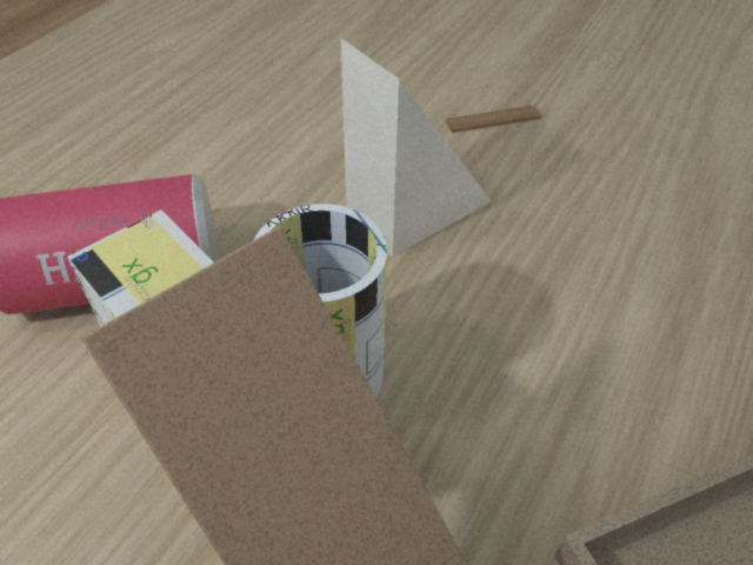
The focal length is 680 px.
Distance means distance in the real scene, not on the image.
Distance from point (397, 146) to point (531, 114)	20.5 centimetres
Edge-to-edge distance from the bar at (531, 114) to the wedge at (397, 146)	4.0 centimetres
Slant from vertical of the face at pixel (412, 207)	0 deg
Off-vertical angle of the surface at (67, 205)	88 deg
